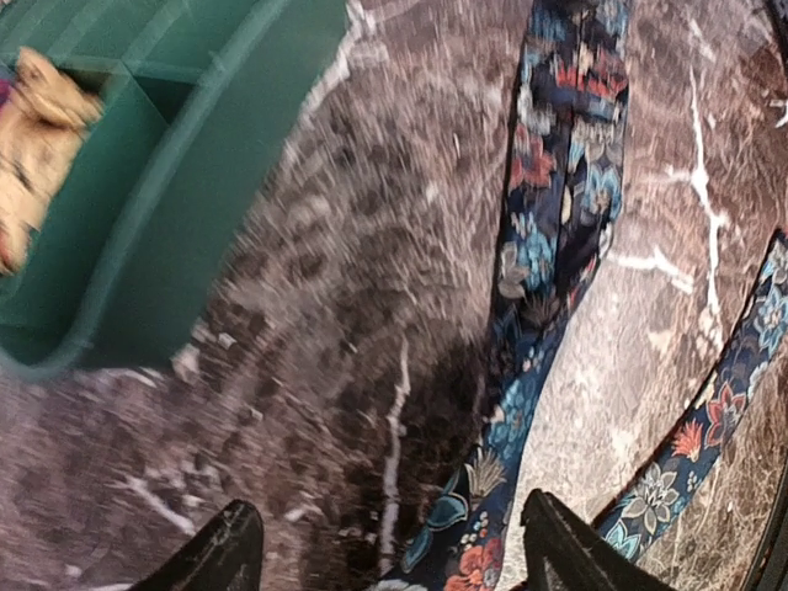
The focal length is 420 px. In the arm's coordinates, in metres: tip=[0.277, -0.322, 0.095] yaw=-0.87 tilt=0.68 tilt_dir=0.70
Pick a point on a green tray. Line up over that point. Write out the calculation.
Green tray: at (239, 70)
Where the gripper would land: (393, 474)
Gap right in the picture ≈ -0.048 m
Gap up in the picture ≈ 0.134 m
Picture right, in the arm's axes = (cos(yaw), sin(yaw)) = (cos(-0.87), sin(-0.87)) = (0.645, -0.764)
Picture up, in the arm's axes = (-sin(yaw), cos(yaw)) = (0.764, 0.645)
Move = gap right · picture right + gap up · picture up = -0.048 · (0.645, -0.764) + 0.134 · (0.764, 0.645) = (0.071, 0.123) m
New position = tip + move = (0.277, -0.322) + (0.071, 0.123) = (0.348, -0.199) m
Length of the move = √(0.071² + 0.123²) = 0.142 m
Lined up before moving (within 0.02 m)? 0.142 ≥ 0.02, so no
